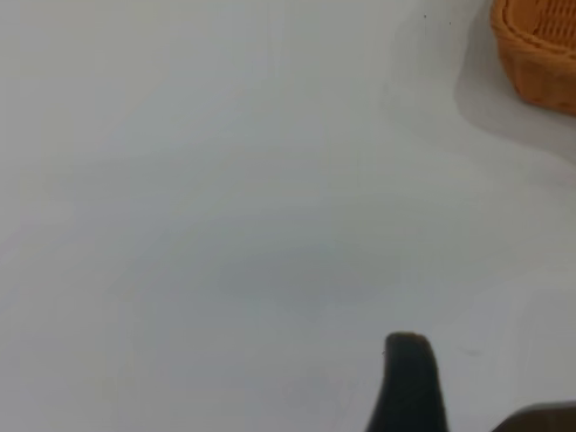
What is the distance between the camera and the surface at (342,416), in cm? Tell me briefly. From the viewpoint of this photo, the surface at (342,416) is 46cm away.
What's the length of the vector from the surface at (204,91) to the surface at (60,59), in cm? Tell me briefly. Measured point to point, the surface at (204,91) and the surface at (60,59) are 12cm apart.
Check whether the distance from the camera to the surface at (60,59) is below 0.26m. No
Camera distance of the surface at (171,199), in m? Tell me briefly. From where the picture was taken, the surface at (171,199) is about 0.54m away.
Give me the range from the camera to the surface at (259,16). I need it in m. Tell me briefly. The distance from the camera to the surface at (259,16) is 0.62m.
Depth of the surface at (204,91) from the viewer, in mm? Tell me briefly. Relative to the camera, the surface at (204,91) sits at a depth of 584mm.
